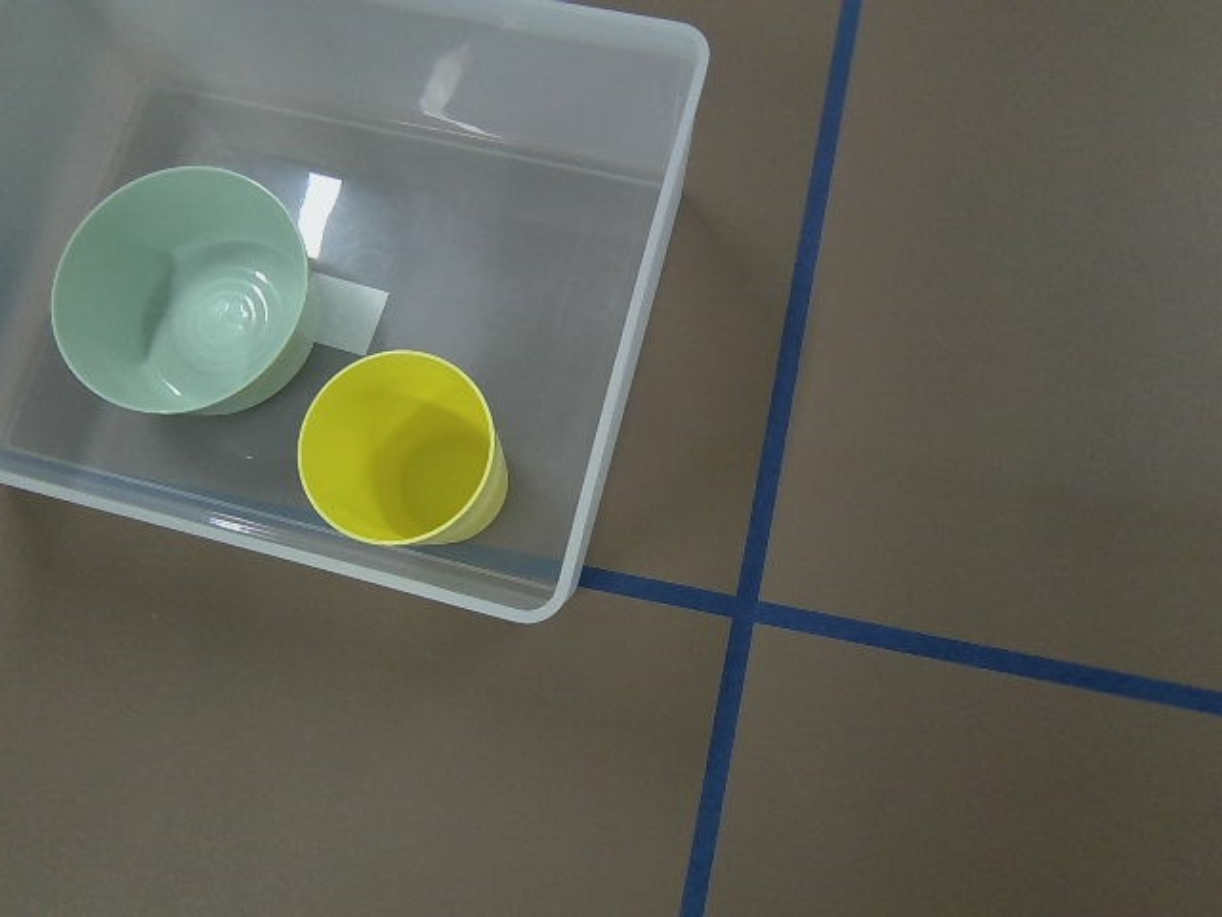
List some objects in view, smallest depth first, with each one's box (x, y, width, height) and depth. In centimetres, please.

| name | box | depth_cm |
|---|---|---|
| yellow cup | [298, 352, 210, 192] | 41.5 |
| light green cup | [52, 166, 267, 249] | 45.5 |
| clear plastic bin | [0, 0, 708, 621] | 45.6 |

